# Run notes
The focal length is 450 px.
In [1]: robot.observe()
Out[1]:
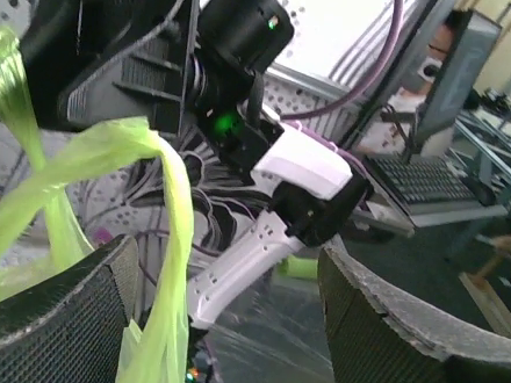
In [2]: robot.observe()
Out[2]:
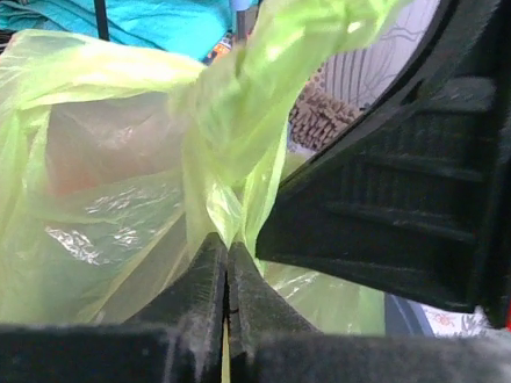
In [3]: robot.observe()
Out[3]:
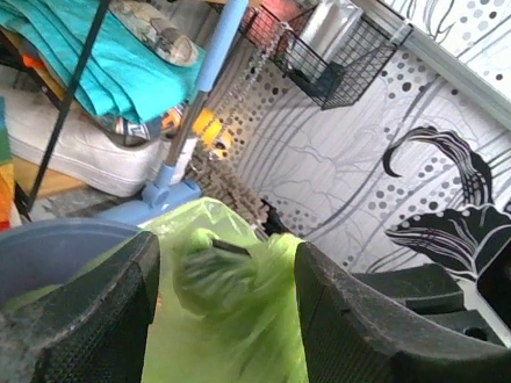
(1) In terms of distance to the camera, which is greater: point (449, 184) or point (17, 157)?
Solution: Point (449, 184).
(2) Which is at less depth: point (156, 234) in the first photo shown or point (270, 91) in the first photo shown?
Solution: Point (270, 91) in the first photo shown.
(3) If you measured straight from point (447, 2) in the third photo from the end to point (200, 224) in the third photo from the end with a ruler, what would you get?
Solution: 623 mm.
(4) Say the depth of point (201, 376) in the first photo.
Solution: 739 mm.
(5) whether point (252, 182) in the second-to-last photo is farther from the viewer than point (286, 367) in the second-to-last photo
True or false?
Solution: True.
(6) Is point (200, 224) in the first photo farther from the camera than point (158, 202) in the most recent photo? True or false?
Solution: True.
